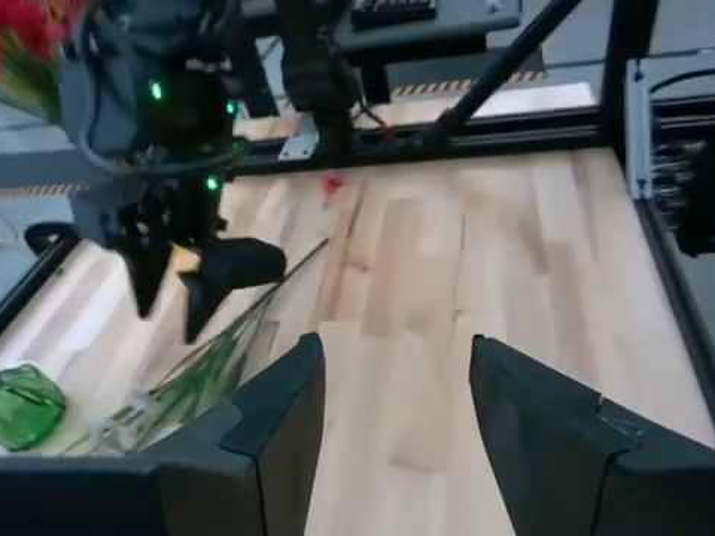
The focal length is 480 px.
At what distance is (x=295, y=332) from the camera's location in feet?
1.592

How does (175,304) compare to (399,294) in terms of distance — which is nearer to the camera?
(399,294)

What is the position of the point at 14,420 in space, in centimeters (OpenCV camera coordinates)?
(-31.0, 13.8, 42.9)

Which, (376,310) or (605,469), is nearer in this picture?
(605,469)

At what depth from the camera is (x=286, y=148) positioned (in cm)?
71.7

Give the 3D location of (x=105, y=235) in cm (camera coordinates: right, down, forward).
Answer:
(-16.8, -2.1, 31.9)

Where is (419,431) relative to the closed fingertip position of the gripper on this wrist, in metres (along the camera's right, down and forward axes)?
(0.040, 0.110, 0.274)

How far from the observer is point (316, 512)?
13.91 inches

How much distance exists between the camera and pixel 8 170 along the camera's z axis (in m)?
3.067

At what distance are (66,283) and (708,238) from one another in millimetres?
868

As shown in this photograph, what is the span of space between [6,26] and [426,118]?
50.9cm

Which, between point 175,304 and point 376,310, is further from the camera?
point 175,304

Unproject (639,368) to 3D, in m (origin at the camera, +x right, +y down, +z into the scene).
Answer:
(0.225, 0.080, 0.382)

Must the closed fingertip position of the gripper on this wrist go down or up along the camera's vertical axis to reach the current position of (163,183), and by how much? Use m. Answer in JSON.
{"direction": "up", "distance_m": 0.079}

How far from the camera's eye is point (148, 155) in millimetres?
304

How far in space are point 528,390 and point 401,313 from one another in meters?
0.399

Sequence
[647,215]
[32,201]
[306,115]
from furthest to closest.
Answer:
[32,201] > [306,115] > [647,215]

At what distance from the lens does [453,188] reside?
604 mm

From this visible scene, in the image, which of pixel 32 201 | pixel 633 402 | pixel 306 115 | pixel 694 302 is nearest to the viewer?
pixel 633 402

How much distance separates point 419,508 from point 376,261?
0.874 feet

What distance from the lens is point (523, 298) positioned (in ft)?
1.498

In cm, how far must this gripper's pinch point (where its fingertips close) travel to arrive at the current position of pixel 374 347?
34.7

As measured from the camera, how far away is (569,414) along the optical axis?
6.8 centimetres

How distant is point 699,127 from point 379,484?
55.1 centimetres

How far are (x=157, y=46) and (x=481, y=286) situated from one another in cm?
34.4

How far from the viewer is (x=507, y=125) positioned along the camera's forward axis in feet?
2.142

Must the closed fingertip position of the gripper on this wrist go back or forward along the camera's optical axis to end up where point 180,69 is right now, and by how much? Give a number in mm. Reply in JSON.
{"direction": "forward", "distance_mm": 197}
